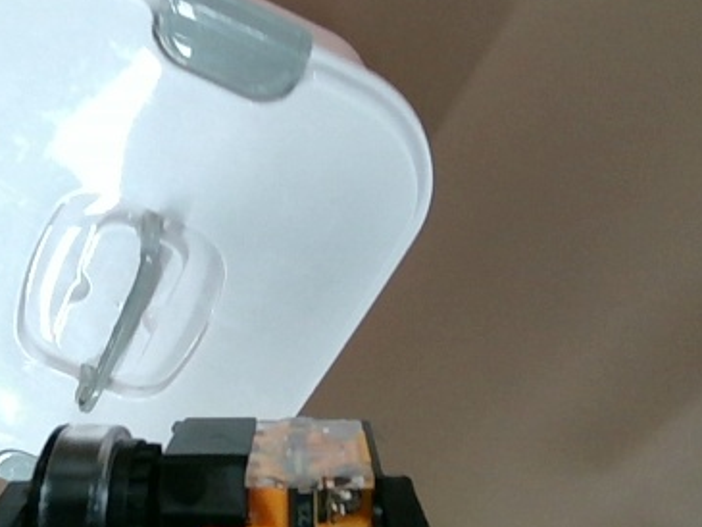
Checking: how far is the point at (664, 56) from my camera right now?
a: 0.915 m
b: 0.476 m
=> b: 0.476 m
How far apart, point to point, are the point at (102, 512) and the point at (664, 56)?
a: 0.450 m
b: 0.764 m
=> a: 0.450 m
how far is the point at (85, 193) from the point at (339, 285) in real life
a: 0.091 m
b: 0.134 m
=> b: 0.134 m
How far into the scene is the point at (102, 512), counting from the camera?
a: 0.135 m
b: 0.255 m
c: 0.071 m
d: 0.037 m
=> a: 0.135 m
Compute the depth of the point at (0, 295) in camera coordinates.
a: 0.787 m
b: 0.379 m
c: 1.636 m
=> b: 0.379 m
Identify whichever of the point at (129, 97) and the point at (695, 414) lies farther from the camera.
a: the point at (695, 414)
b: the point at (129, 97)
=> a: the point at (695, 414)
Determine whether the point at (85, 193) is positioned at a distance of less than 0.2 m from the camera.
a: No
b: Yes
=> a: No
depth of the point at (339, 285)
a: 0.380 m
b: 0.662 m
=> a: 0.380 m
